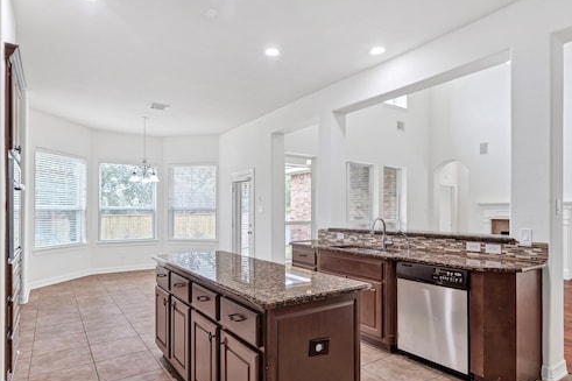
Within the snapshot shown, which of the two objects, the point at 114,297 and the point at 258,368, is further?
the point at 114,297

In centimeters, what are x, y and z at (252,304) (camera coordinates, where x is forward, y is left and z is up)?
(168, 16, -55)

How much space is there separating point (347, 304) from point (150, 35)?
302 centimetres

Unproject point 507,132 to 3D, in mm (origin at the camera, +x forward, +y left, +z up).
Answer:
(7749, -4634, 1206)

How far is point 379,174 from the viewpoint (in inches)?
302

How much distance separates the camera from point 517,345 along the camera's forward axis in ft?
8.12

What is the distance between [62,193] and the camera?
6.32 meters

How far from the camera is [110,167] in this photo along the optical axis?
7.29 m

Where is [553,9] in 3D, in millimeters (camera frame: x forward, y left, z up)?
(2790, -1980, 1331)

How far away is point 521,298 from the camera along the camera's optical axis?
2516mm

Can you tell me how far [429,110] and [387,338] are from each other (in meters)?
7.01

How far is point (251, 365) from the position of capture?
64.8 inches

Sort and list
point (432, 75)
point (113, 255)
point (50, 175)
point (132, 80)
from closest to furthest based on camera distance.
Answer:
point (432, 75) < point (132, 80) < point (50, 175) < point (113, 255)

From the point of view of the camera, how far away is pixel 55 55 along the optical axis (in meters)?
3.79

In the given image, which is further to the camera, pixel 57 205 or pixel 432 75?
pixel 57 205

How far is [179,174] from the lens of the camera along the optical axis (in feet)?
25.9

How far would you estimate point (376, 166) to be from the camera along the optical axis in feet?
25.1

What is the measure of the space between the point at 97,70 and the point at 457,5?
379cm

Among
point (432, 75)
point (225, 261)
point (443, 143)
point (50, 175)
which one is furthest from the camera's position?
point (443, 143)

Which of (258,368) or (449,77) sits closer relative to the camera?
(258,368)

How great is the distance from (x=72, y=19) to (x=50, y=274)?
4676 millimetres

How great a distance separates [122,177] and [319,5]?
19.4ft

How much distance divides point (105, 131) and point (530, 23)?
7016 mm
